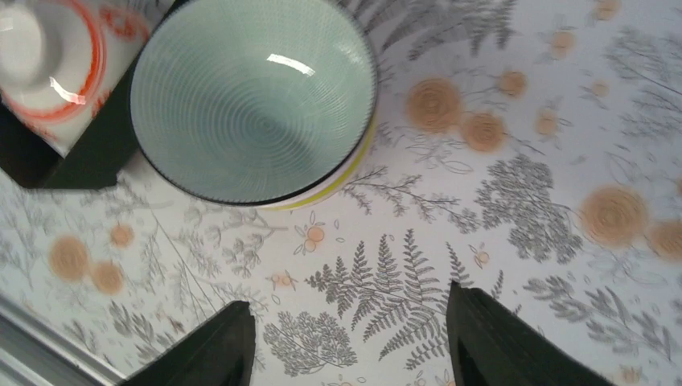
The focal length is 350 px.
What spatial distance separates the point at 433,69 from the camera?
9.96 inches

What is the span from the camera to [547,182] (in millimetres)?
244

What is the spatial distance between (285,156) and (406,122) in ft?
0.343

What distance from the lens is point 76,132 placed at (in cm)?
22.8

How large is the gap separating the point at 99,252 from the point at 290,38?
0.820ft

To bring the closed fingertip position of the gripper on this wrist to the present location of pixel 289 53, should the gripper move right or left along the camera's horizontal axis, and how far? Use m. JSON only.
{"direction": "left", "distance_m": 0.031}

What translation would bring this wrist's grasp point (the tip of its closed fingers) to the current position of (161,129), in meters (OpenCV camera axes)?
(-0.088, -0.065, 0.068)

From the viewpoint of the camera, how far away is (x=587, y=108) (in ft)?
0.784

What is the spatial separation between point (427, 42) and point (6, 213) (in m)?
0.387

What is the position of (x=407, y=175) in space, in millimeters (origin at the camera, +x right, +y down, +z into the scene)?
(48, -15, 257)

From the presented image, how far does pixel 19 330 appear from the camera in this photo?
305 millimetres

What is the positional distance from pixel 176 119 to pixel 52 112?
0.367ft

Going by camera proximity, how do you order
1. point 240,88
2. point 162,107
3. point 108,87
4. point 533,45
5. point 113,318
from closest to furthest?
1. point 162,107
2. point 240,88
3. point 108,87
4. point 533,45
5. point 113,318

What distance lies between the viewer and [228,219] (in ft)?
0.907

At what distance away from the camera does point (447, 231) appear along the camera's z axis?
254mm

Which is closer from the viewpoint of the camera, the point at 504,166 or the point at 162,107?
the point at 162,107

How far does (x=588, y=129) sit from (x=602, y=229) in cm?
7.0

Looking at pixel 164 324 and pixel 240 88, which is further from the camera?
pixel 164 324

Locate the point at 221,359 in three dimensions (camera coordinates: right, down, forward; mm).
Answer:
(-25, 34, 71)

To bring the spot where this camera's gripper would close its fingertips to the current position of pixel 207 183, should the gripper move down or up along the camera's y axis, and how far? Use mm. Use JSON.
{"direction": "up", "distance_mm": 40}

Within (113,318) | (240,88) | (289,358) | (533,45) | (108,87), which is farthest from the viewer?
(113,318)

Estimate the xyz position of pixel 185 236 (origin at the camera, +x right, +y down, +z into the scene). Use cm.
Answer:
(-12.9, 3.3, 28.2)

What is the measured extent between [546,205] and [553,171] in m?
0.024

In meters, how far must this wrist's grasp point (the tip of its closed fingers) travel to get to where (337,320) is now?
0.182

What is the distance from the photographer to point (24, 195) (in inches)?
11.88

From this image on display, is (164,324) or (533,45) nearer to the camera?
(533,45)

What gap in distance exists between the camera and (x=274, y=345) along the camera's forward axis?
27.4 cm
